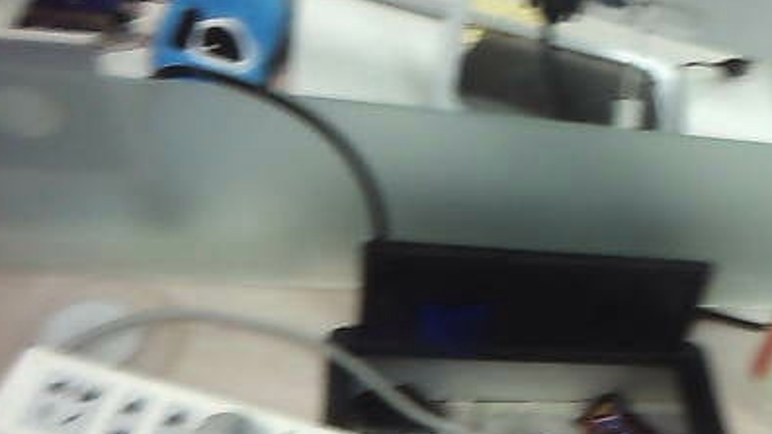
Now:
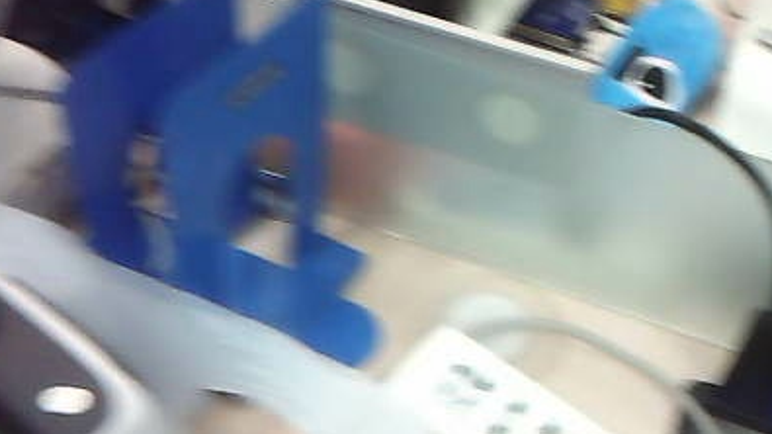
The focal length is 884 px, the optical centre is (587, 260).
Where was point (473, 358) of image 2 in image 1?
[69, 372]
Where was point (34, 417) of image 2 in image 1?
out of view
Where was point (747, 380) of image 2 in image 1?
[381, 313]
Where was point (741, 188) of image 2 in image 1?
[299, 129]
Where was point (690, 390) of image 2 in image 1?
[332, 338]
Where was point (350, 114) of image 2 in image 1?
out of view
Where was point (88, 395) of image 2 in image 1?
out of view
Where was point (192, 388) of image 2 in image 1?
out of view
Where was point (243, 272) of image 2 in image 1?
out of view
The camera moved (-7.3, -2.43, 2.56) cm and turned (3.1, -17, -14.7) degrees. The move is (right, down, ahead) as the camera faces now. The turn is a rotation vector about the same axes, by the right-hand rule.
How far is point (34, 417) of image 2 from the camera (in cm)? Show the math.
In image 1: out of view, so can't triangulate
Depth ≈ 36.4 cm
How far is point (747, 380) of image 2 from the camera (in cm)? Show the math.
In image 1: (381, 313)
Lens distortion: small
Corrected for the turn = (381, 313) rotated by (-3.1, 17, 14.7) degrees = (631, 339)
Shift in x = 631 − 747 = -116 px
Pixels from centre = 631 − 587 = 44 px
Depth = (focal length × move right − pixels from centre × move ahead) ÷ shift = (884 × (-7.3) − 44 × 2.56) ÷ (-116) = (-6453.2 − 112.64) ÷ (-116) = -6565.84 ÷ (-116) = 56.6 cm
